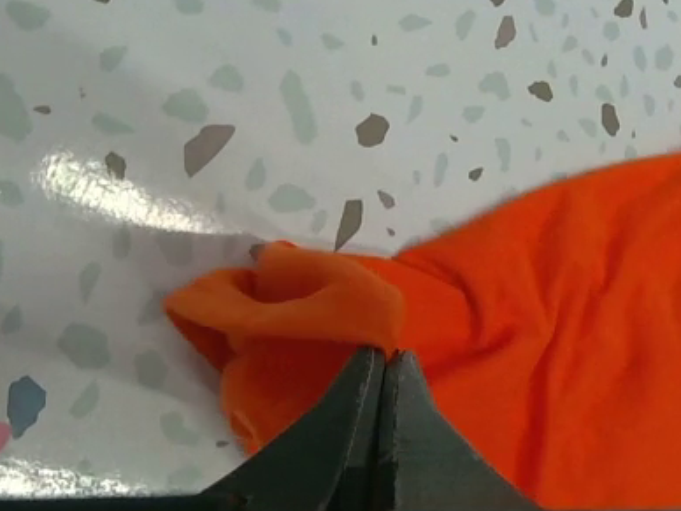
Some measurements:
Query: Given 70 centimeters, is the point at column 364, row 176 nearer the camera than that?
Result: Yes.
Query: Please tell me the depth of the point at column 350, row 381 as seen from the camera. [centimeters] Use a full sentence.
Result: The distance from the camera to the point at column 350, row 381 is 11.9 centimeters.
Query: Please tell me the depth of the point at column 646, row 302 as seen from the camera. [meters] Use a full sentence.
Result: The point at column 646, row 302 has a depth from the camera of 0.423 meters.
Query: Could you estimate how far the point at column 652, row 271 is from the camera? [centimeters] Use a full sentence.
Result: Relative to the camera, the point at column 652, row 271 sits at a depth of 42.7 centimeters.
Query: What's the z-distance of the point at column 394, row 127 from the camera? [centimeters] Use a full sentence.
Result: The point at column 394, row 127 appears at a camera distance of 32.7 centimeters.
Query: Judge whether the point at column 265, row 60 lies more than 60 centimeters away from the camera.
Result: No.
